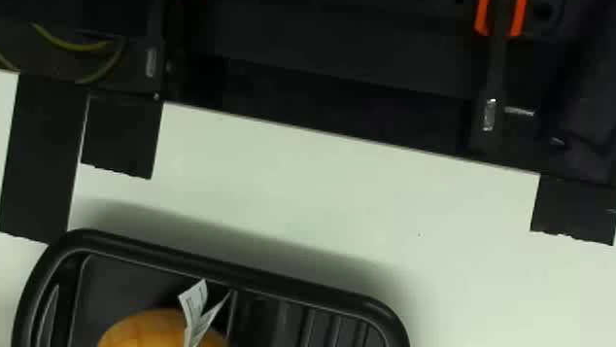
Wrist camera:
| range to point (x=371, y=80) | 469mm |
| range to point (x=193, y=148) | 467mm |
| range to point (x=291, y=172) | 457mm |
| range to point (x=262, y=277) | 429mm |
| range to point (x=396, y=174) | 446mm |
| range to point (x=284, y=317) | 455mm |
